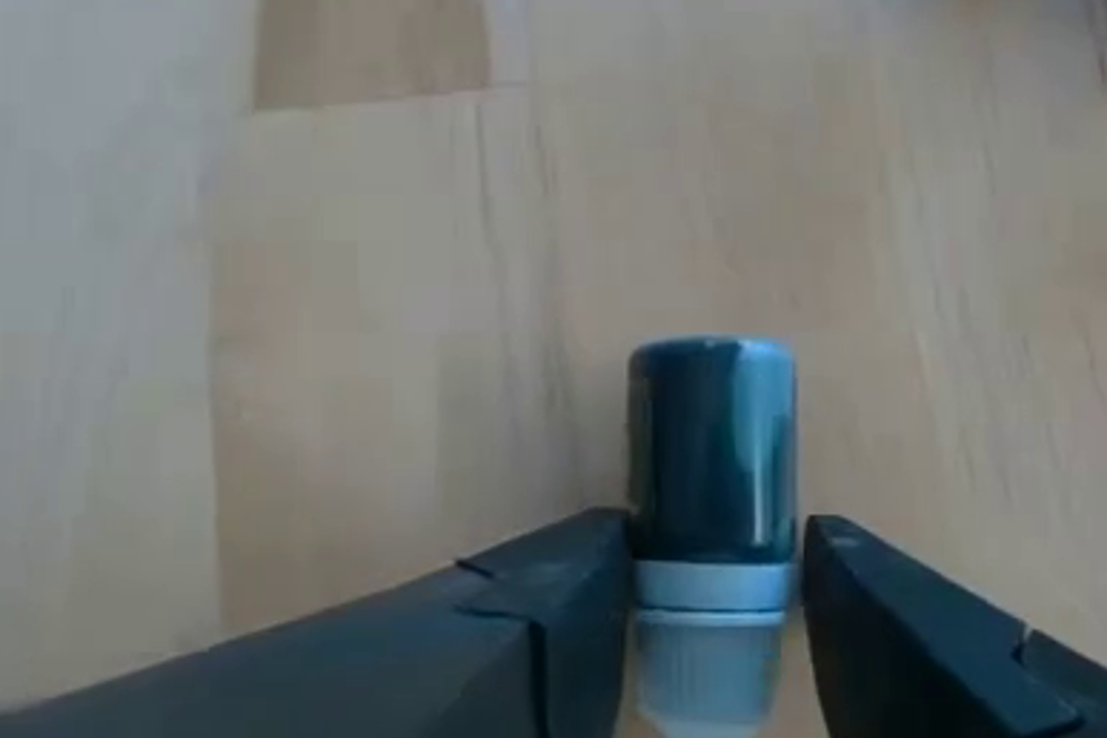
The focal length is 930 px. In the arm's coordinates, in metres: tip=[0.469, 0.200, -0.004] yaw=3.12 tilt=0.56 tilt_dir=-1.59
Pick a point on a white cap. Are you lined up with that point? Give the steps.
White cap: at (707, 647)
Spot straight below the gripper: (728, 550)
Error right in the picture ≈ -0.004 m
Error up in the picture ≈ -0.010 m
Picture right, in the arm's axes = (cos(yaw), sin(yaw)) = (cos(3.12), sin(3.12)) = (-1.000, 0.022)
Picture up, in the arm's axes = (-sin(yaw), cos(yaw)) = (-0.022, -1.000)
Move = error right * picture right + error up * picture up = -0.004 * (-1.000, 0.022) + (-0.010) * (-0.022, -1.000) = (0.004, 0.010) m
Goal = tip + move = (0.469, 0.200) + (0.004, 0.010) = (0.473, 0.210) m
Distance to move = sqrt(0.004^2 + 0.010^2) = 0.011 m
Lined up (within 0.02 m)? 0.011 < 0.02, so yes
